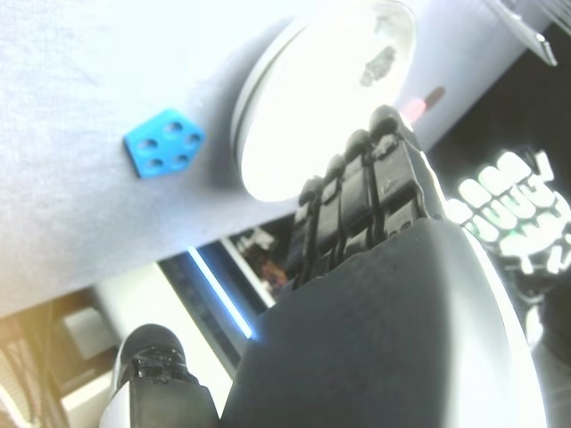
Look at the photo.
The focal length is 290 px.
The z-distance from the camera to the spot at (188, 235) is 0.313 meters.
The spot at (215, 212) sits 0.311 meters from the camera.
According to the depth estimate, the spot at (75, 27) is 0.113 meters from the camera.
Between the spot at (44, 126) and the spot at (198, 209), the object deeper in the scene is the spot at (198, 209).
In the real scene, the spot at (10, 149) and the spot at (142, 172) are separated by 0.065 meters, point to point.
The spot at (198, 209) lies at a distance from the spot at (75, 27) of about 0.182 meters.
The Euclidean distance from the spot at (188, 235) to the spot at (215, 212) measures 0.038 meters.
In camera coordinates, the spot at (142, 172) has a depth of 0.188 meters.
